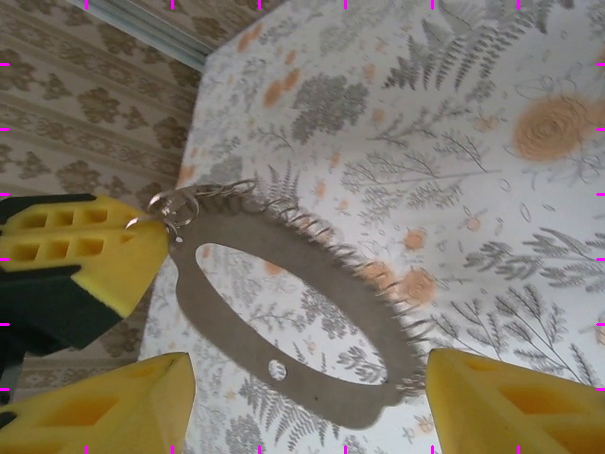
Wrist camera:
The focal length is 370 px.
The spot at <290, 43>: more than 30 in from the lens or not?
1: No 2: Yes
1
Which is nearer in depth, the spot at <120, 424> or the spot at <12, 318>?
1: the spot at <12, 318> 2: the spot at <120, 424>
2
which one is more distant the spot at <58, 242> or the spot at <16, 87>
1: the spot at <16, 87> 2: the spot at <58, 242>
1
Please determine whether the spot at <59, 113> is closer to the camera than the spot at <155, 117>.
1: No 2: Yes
2
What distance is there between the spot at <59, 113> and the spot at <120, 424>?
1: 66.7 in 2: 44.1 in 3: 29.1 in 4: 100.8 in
3
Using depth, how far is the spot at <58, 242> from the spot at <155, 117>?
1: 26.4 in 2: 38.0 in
1
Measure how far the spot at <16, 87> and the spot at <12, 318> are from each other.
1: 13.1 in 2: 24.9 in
2
